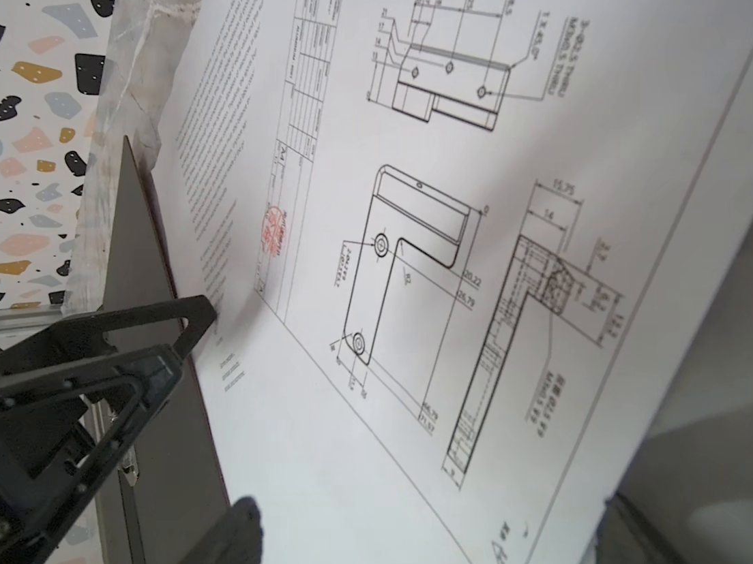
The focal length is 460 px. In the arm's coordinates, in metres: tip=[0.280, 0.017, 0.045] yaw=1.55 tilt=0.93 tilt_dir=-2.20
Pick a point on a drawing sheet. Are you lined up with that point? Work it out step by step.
Drawing sheet: pixel (493, 208)
Going straight down, the gripper lands at: (518, 470)
Offset right in the picture ≈ -0.006 m
Offset up in the picture ≈ 0.062 m
Picture right, in the arm's axes = (cos(yaw), sin(yaw)) = (cos(1.55), sin(1.55)) = (0.021, 1.000)
Picture up, in the arm's axes = (-sin(yaw), cos(yaw)) = (-1.000, 0.021)
Move = offset right × picture right + offset up × picture up = -0.006 × (0.021, 1.000) + 0.062 × (-1.000, 0.021) = (-0.062, -0.005) m
New position = tip + move = (0.280, 0.017) + (-0.062, -0.005) = (0.218, 0.012) m
Length of the move = √((-0.062)² + (-0.005)²) = 0.062 m
Lined up (within 0.02 m)? 0.062 ≥ 0.02, so no
